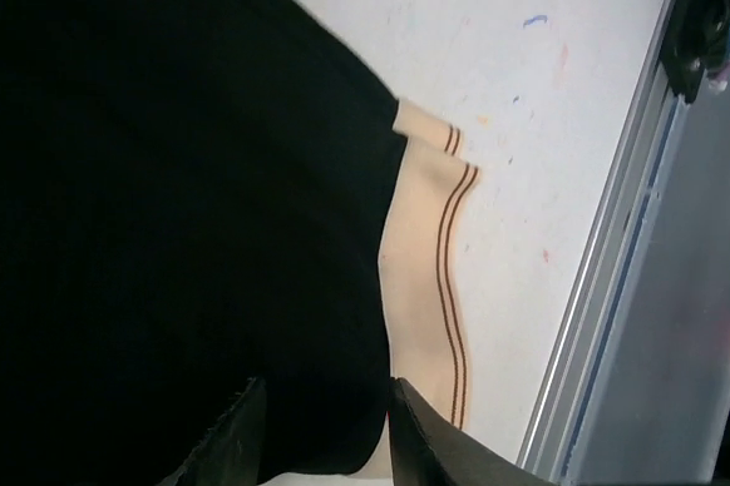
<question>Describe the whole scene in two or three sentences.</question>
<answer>A large black or very dark cloth with a cream border and two brown stripes is spread over a white surface dotted with small coloured marks. Two dark gripper fingers reach in from the bottom edge. On the right, a metallic-looking edge runs beside a grey area, with a dark object in the top corner.</answer>
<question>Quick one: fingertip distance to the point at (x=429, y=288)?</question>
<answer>9.1 cm</answer>
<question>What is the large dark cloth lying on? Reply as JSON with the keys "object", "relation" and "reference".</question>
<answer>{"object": "dark cloth", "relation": "on", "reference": "white surface"}</answer>
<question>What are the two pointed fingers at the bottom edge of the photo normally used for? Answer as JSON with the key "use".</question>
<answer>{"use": "gripping and picking up objects"}</answer>
